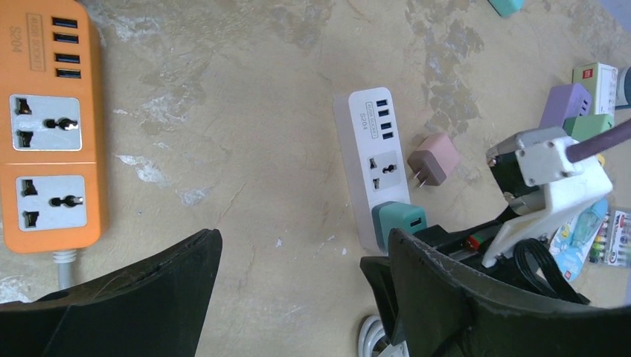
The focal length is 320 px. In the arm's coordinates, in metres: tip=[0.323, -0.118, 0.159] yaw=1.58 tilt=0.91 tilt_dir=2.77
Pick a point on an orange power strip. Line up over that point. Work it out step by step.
Orange power strip: pixel (53, 180)
Going straight down, the gripper lands at: (238, 209)
Offset right in the image ≈ -0.122 m
Offset up in the image ≈ 0.025 m
Image right, in the arm's axes = (cos(yaw), sin(yaw)) = (cos(1.58), sin(1.58)) = (-0.009, 1.000)
Image up, in the arm's axes = (-sin(yaw), cos(yaw)) = (-1.000, -0.009)
Move = offset right × image right + offset up × image up = -0.122 × (-0.009, 1.000) + 0.025 × (-1.000, -0.009) = (-0.024, -0.122) m
Goal = tip + move = (0.323, -0.118) + (-0.024, -0.122) = (0.299, -0.240) m
Distance to move = √((-0.024)² + (-0.122)²) = 0.124 m
Lined up to begin with (within 0.02 m)? 0.124 ≥ 0.02, so no
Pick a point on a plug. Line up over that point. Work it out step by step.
Plug: pixel (434, 159)
Going straight down, the gripper lands at: (238, 209)
Offset right in the image ≈ 0.198 m
Offset up in the image ≈ 0.047 m
Image right, in the arm's axes = (cos(yaw), sin(yaw)) = (cos(1.58), sin(1.58)) = (-0.009, 1.000)
Image up, in the arm's axes = (-sin(yaw), cos(yaw)) = (-1.000, -0.009)
Move = offset right × image right + offset up × image up = 0.198 × (-0.009, 1.000) + 0.047 × (-1.000, -0.009) = (-0.049, 0.198) m
Goal = tip + move = (0.323, -0.118) + (-0.049, 0.198) = (0.274, 0.080) m
Distance to move = √((-0.049)² + 0.198²) = 0.204 m
Lined up to begin with (within 0.02 m)? 0.204 ≥ 0.02, so no
